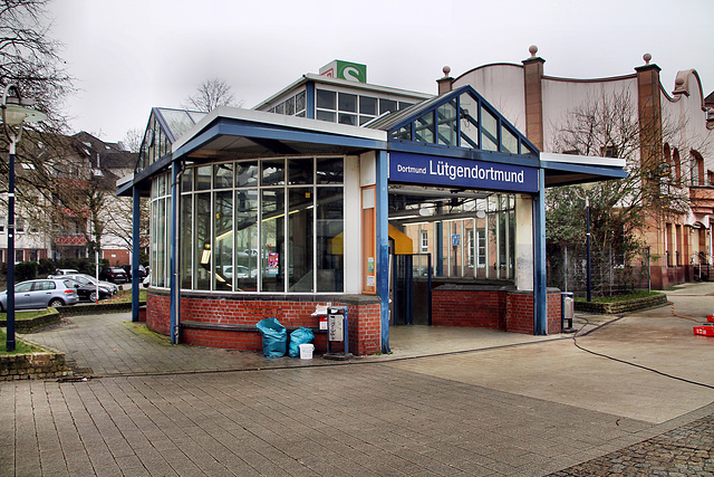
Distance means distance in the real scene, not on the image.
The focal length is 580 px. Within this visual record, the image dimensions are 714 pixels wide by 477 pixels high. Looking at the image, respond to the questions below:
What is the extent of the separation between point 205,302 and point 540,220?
791 centimetres

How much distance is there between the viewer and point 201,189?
12711 mm

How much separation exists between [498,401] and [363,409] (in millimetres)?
1766

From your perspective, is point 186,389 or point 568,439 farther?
point 186,389

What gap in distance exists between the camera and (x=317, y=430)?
20.1 feet

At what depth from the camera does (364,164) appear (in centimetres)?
1155

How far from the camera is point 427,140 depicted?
12141mm

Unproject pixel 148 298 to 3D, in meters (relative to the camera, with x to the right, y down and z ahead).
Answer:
(-5.36, 1.55, 14.91)

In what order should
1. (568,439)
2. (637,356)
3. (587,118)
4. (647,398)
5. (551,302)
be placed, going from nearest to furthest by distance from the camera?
(568,439)
(647,398)
(637,356)
(551,302)
(587,118)

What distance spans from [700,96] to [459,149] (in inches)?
1271

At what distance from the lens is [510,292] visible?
1399cm

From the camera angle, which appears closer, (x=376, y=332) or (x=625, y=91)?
(x=376, y=332)

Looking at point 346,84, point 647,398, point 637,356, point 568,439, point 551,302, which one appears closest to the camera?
point 568,439

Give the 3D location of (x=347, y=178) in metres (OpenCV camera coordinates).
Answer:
(-0.19, -1.21, 11.62)

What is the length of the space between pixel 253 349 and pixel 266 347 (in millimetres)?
786

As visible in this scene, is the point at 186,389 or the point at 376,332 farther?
the point at 376,332

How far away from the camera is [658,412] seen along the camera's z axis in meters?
6.76

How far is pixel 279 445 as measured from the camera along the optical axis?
18.4 feet

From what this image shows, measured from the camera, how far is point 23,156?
55.8 feet

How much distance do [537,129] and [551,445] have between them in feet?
92.3

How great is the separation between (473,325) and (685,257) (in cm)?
2655

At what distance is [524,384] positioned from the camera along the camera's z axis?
843 cm

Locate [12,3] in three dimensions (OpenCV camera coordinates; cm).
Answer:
(-924, -629, 1553)
